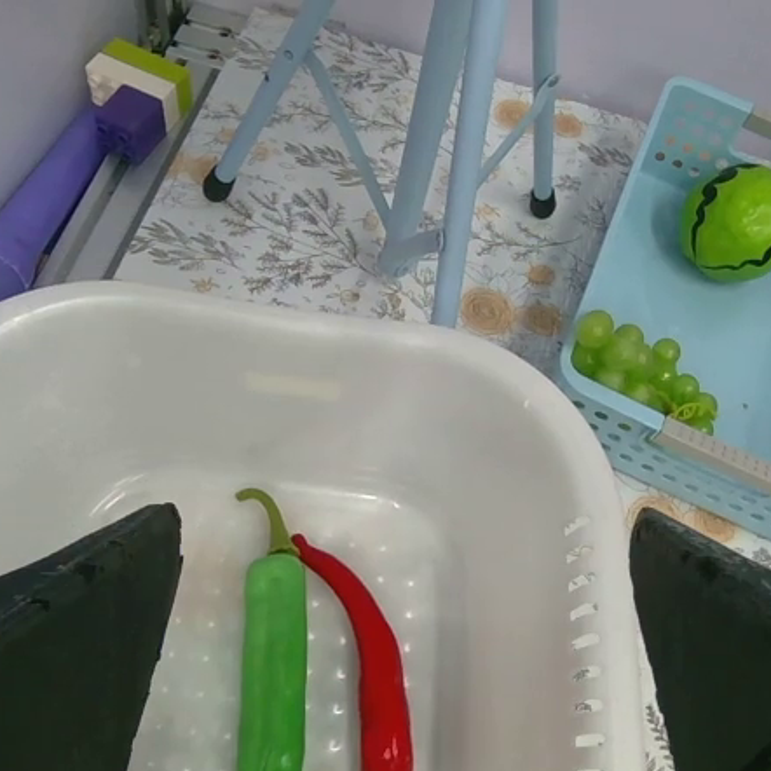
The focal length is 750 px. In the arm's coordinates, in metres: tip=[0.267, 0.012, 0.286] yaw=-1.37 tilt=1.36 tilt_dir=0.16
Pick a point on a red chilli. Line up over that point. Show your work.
Red chilli: at (379, 700)
Going straight down, the gripper lands at: (318, 704)
Offset right in the picture ≈ 0.029 m
Offset up in the picture ≈ 0.000 m
Picture right, in the arm's axes = (cos(yaw), sin(yaw)) = (cos(-1.37), sin(-1.37)) = (0.199, -0.980)
Picture up, in the arm's axes = (-sin(yaw), cos(yaw)) = (0.980, 0.199)
Move = offset right × picture right + offset up × picture up = 0.029 × (0.199, -0.980) + 0.000 × (0.980, 0.199) = (0.006, -0.028) m
Target = tip + move = (0.267, 0.012) + (0.006, -0.028) = (0.273, -0.016) m
Length of the move = √(0.006² + (-0.028)²) = 0.029 m
Lined up before the move (within 0.02 m)? 0.029 ≥ 0.02, so no
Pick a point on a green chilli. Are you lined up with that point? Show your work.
Green chilli: at (271, 700)
Going straight down, the gripper lands at: (318, 704)
Offset right in the picture ≈ -0.024 m
Offset up in the picture ≈ -0.002 m
Picture right, in the arm's axes = (cos(yaw), sin(yaw)) = (cos(-1.37), sin(-1.37)) = (0.199, -0.980)
Picture up, in the arm's axes = (-sin(yaw), cos(yaw)) = (0.980, 0.199)
Move = offset right × picture right + offset up × picture up = -0.024 × (0.199, -0.980) + (-0.002) × (0.980, 0.199) = (-0.007, 0.023) m
Target = tip + move = (0.267, 0.012) + (-0.007, 0.023) = (0.260, 0.035) m
Length of the move = √((-0.007)² + 0.023²) = 0.024 m
Lined up (within 0.02 m)? 0.024 ≥ 0.02, so no
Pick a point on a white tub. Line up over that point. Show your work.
White tub: at (192, 334)
Going straight down, the gripper lands at: (318, 704)
Offset right in the picture ≈ -0.071 m
Offset up in the picture ≈ 0.139 m
Picture right, in the arm's axes = (cos(yaw), sin(yaw)) = (cos(-1.37), sin(-1.37)) = (0.199, -0.980)
Picture up, in the arm's axes = (-sin(yaw), cos(yaw)) = (0.980, 0.199)
Move = offset right × picture right + offset up × picture up = -0.071 × (0.199, -0.980) + 0.139 × (0.980, 0.199) = (0.122, 0.097) m
Target = tip + move = (0.267, 0.012) + (0.122, 0.097) = (0.389, 0.109) m
Length of the move = √(0.122² + 0.097²) = 0.156 m
Lined up before the move (within 0.02 m)? 0.156 ≥ 0.02, so no
